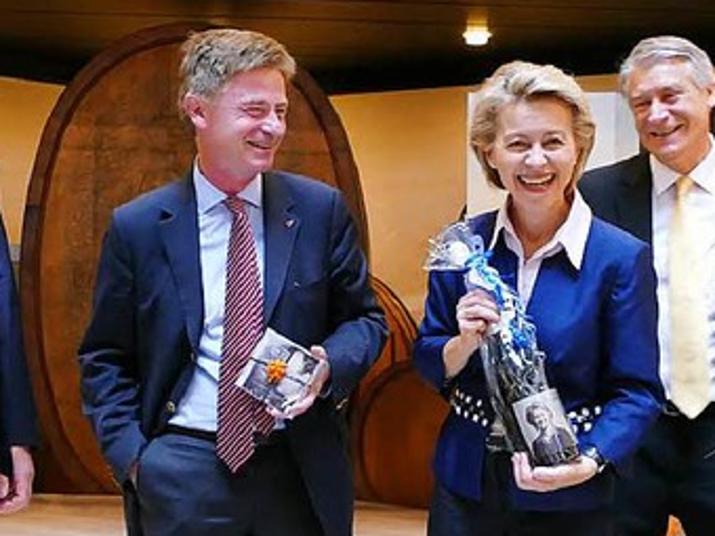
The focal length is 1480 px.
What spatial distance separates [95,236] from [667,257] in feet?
10.2

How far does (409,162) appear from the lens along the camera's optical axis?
816cm

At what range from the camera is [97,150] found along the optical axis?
18.6 feet

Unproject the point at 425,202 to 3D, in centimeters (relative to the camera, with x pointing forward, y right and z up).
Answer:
(811, 37, 36)

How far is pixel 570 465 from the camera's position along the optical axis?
239cm

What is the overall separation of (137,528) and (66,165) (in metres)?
3.10

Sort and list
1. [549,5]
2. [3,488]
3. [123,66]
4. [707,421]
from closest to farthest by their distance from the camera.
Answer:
[3,488] → [707,421] → [123,66] → [549,5]

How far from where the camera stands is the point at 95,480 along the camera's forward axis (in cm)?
583

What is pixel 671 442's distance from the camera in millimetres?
3003

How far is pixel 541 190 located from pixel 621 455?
47 cm

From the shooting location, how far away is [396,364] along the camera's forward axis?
676cm

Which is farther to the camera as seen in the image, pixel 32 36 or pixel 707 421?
pixel 32 36

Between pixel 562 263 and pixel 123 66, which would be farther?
pixel 123 66

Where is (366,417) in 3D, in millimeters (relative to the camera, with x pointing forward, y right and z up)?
(6774, 43, -687)

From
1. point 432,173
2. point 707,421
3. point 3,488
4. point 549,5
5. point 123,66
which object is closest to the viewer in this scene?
point 3,488

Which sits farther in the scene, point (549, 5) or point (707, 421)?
point (549, 5)

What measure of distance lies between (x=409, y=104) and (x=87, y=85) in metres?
2.82

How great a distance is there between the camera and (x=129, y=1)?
6.71m

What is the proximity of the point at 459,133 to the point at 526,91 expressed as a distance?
5.57m

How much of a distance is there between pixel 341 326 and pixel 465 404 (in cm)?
32

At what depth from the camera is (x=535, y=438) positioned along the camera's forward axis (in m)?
2.37

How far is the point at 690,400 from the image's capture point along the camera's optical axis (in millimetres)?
2969

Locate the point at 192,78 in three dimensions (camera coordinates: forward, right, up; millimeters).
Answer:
(2643, -296, 338)
